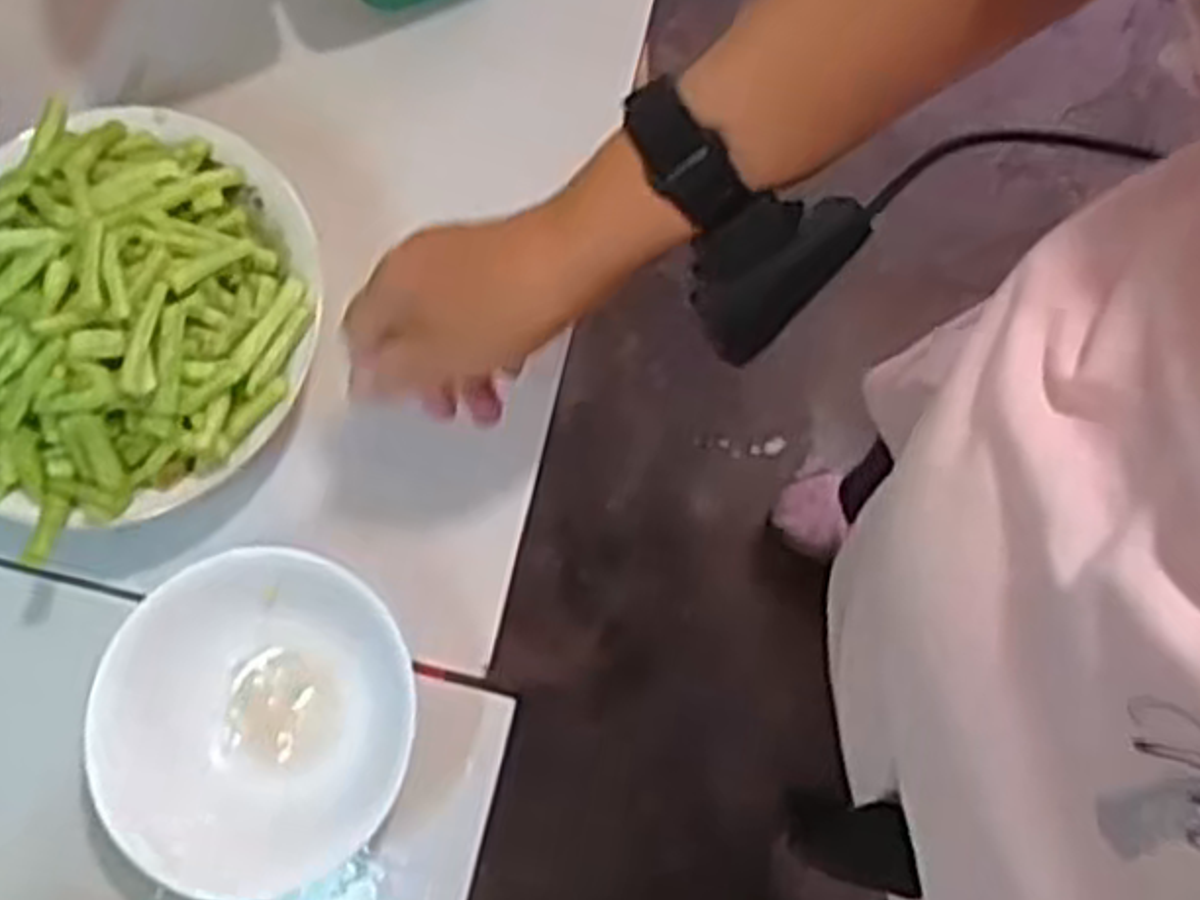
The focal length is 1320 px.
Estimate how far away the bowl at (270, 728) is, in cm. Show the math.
Endpoints: (250, 547), (248, 899)
Physical size ~ 15.8 cm
Apparent size = sqrt((250 - 248)**2 + (899 - 547)**2) = 352 px
Depth = focal length * physical size / apparent size = 1320 * 15.8 / 352 = 59.2 cm
